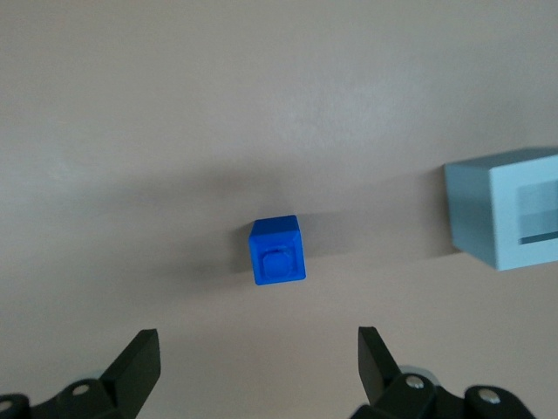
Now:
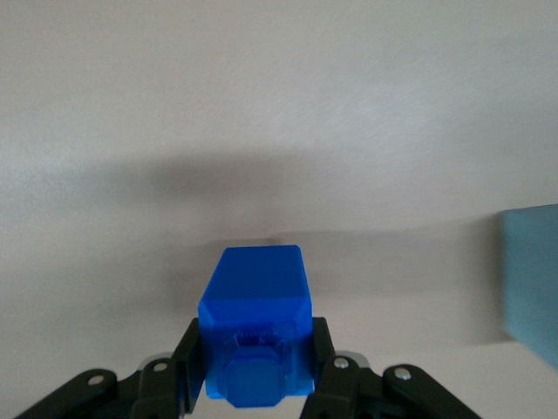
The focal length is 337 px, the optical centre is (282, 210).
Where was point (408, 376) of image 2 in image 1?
on the gripper
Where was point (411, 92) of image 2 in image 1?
[377, 91]
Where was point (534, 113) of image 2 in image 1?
[458, 98]
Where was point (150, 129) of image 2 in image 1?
[211, 127]
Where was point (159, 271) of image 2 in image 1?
[220, 221]
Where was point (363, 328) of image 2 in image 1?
[358, 250]
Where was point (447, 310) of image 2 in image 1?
[414, 234]
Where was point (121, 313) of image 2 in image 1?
[196, 252]
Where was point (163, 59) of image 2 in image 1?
[217, 81]
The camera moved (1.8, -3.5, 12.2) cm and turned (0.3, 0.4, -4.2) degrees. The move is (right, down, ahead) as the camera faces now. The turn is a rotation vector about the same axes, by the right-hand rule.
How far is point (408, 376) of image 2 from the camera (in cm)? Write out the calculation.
In image 1: it moves with the camera, so can't triangulate
Depth by eye ≈ 9.6 cm
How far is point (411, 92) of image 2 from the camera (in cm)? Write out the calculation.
In image 1: (377, 91)
Lens distortion: small
Corrected for the turn = (377, 91) rotated by (-0.3, -0.4, 4.2) degrees = (383, 100)
Parallax in x = 383 − 411 = -28 px
Pixels from centre = 383 − 282 = 101 px
Depth = (focal length × move right − pixels from centre × move ahead) / parallax = (337 × 1.8 − 101 × 12.2) / (-28) = (606.6 − 1232.2) / (-28) = -625.6 / (-28) = 22.3 cm
